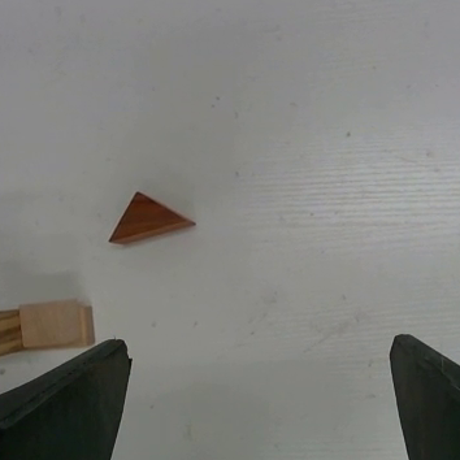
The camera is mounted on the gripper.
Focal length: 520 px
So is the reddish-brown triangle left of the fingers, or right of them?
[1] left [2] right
1
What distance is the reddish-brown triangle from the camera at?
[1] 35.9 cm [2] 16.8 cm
1
